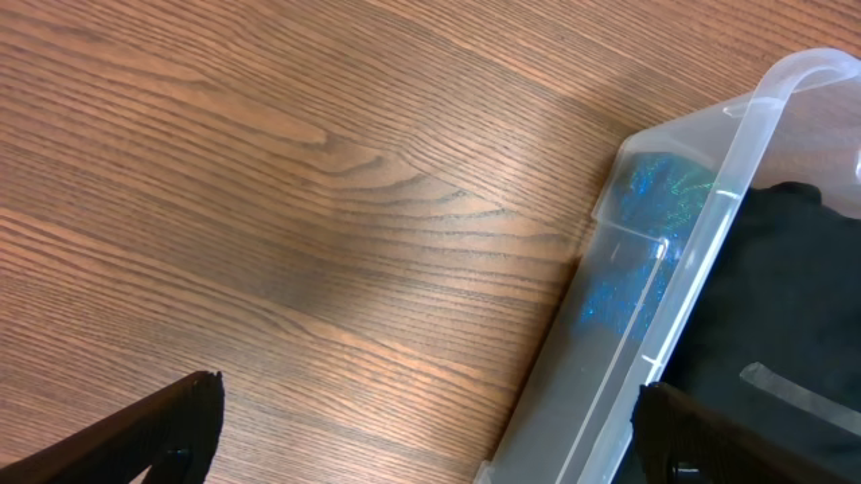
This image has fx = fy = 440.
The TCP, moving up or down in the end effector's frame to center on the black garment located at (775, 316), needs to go 10 cm down.
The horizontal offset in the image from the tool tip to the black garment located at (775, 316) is 23 cm right.
